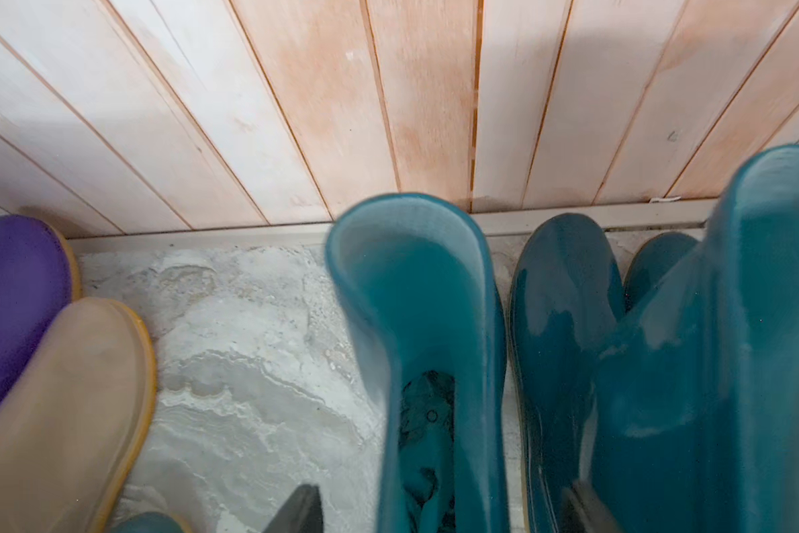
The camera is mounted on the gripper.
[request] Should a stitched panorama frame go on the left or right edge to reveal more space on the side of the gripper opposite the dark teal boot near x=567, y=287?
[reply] left
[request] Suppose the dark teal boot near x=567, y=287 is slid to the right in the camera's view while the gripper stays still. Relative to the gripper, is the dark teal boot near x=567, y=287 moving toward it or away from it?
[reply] away from it
